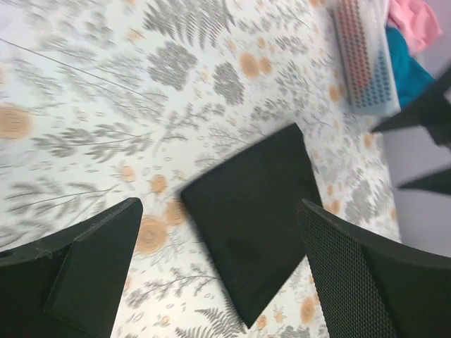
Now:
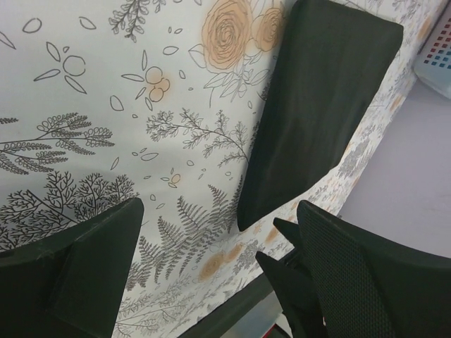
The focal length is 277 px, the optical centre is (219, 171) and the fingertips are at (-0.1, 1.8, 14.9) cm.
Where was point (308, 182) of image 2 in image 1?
[287, 266]
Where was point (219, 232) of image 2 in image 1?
[234, 337]
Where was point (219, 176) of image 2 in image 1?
[200, 301]
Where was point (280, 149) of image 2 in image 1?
[234, 261]
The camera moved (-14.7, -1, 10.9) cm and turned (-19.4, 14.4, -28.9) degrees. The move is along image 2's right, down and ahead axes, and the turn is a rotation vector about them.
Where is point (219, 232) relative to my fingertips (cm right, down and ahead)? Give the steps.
In image 1: (234, 337)
Lens distortion: small
Corrected for the turn = (234, 337) rotated by (19.4, -14.4, 28.9) degrees = (114, 207)
Disparity in x = 114 - 219 = -105 px
Pixels from centre = 114 - 219 = -105 px
Depth = (focal length × move right - pixels from centre × move ahead) / disparity = (277 × (-14.7) - (-105) × 10.9) / (-105) = (-4071.9 - (-1144.5)) / (-105) = -2927.4 / (-105) = 27.9 cm
Right of the camera = (x - centre x) × depth / focal length = (219 - 219) × 27.9 / 277 = 0.0 cm
Down from the camera = (y - centre y) × depth / focal length = (232 - 171) × 27.9 / 277 = 6.1 cm
Offset = (right, down, depth) - fingertips = (0.0, 6.1, 27.9) - (-0.1, 1.8, 14.9) = (0.1, 4.3, 13.0) cm
Between the fingers? no
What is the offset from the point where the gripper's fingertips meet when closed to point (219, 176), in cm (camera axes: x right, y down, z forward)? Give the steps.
In image 1: (200, 301)
Lens distortion: small
Corrected for the turn = (200, 301) rotated by (19.4, -14.4, 28.9) degrees = (96, 166)
Disparity in x = 96 - 219 = -123 px
Pixels from centre = 96 - 219 = -123 px
Depth = (focal length × move right - pixels from centre × move ahead) / disparity = (277 × (-14.7) - (-123) × 10.9) / (-123) = (-4071.9 - (-1340.7)) / (-123) = -2731.2 / (-123) = 22.2 cm
Right of the camera = (x - centre x) × depth / focal length = (219 - 219) × 22.2 / 277 = 0.0 cm
Down from the camera = (y - centre y) × depth / focal length = (176 - 171) × 22.2 / 277 = 0.4 cm
Offset = (right, down, depth) - fingertips = (0.0, 0.4, 22.2) - (-0.1, 1.8, 14.9) = (0.1, -1.4, 7.3) cm
Between the fingers? no
